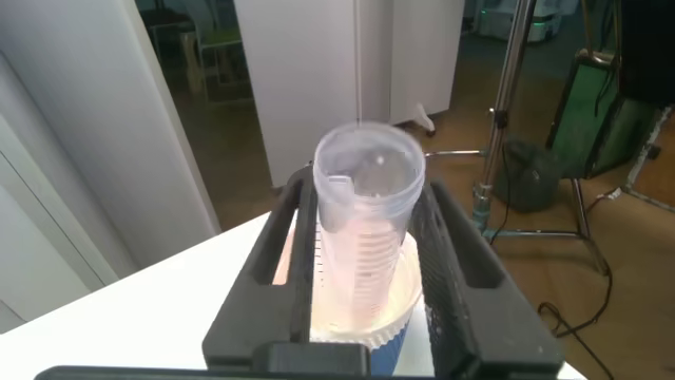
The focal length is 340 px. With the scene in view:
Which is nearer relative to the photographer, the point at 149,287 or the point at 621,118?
the point at 149,287

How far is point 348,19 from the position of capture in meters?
1.171

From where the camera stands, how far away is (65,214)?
643mm

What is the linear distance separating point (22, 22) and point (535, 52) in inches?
125.02

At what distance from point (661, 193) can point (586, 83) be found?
1.603ft

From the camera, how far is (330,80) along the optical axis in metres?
1.277

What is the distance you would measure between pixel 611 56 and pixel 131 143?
1.489m

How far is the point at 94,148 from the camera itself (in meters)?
0.853

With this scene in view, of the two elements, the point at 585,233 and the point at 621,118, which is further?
the point at 621,118

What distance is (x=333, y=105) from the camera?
4.393 feet

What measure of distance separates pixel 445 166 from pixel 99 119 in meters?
1.297

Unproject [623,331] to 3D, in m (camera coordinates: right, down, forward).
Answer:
(0.778, 0.373, 0.912)

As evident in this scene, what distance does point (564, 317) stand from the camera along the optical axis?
95.4cm

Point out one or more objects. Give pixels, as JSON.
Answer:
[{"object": "clear tube", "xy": [362, 228]}]

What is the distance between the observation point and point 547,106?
2.026 metres

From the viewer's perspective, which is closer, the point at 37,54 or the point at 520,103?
the point at 37,54

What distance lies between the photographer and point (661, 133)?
3.885ft

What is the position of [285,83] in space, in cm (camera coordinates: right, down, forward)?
(-17.7, -39.0, 122.1)
